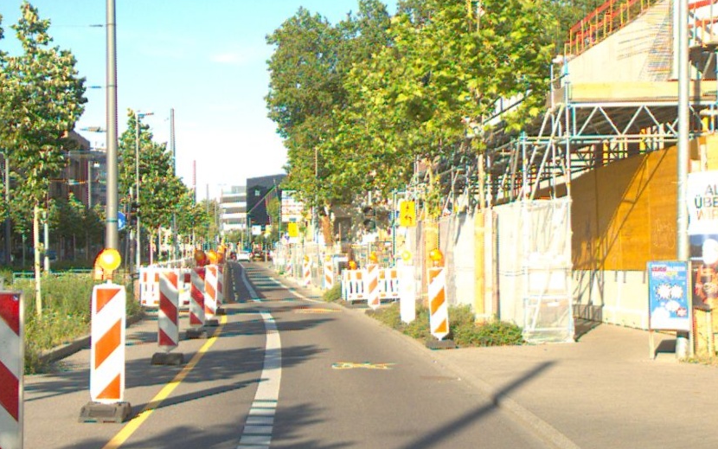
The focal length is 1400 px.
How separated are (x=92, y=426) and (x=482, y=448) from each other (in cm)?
353

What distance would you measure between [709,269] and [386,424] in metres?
7.47

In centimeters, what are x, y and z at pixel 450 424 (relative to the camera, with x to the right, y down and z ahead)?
(84, 176, 1286)

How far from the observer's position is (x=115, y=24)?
3728cm

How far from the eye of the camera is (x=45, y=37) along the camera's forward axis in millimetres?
27801

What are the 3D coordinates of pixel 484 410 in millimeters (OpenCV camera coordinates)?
(1235, 1756, 13828)

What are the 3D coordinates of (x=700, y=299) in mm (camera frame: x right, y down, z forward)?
(4537, 955, 18579)

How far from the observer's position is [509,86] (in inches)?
986

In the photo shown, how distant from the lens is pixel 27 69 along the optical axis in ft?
88.9

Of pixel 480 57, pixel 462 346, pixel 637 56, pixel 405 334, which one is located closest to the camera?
pixel 462 346

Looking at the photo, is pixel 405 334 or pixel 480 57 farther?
pixel 405 334

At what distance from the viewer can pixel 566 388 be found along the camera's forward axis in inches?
593

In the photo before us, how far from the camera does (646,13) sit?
3777cm

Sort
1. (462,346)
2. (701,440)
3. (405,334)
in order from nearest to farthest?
1. (701,440)
2. (462,346)
3. (405,334)

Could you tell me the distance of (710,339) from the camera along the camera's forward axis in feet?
60.8

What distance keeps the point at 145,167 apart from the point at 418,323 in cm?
2661

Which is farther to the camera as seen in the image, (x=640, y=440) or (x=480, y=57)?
(x=480, y=57)

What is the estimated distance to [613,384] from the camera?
1526cm

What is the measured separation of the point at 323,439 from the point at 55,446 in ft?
7.14

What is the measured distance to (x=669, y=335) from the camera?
22123 mm

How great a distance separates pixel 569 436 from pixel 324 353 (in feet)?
33.7

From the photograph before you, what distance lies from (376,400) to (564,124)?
1071 cm

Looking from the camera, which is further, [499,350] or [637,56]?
[637,56]
